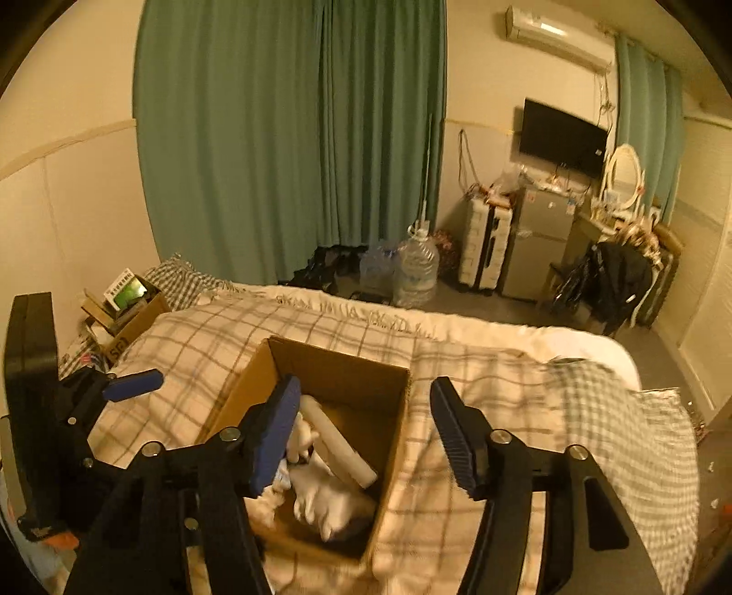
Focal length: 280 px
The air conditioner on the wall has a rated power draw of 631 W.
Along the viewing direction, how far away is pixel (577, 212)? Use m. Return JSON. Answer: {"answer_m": 1.56}
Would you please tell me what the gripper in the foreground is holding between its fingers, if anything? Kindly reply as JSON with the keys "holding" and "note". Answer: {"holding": null, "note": "The fingers are open, with nothing held between them."}
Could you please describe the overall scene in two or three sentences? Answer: This is an indoor room seen through a wide-angle camera, with dark gripper fingers in the foreground above a bed covered in checked and plaid fabric. An open box holding several pale objects sits on the bed. Behind it are long curtains, a large clear bottle, a suitcase, a small fridge, a wall-mounted screen and an air conditioner.
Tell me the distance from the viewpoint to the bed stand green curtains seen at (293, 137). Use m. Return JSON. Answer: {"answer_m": 1.51}
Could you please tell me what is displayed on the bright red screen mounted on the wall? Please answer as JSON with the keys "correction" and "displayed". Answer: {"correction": "The screen on the wall is black, not bright red.", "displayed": null}
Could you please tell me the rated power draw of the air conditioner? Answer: The air conditioner's rated power draw is 631 W.
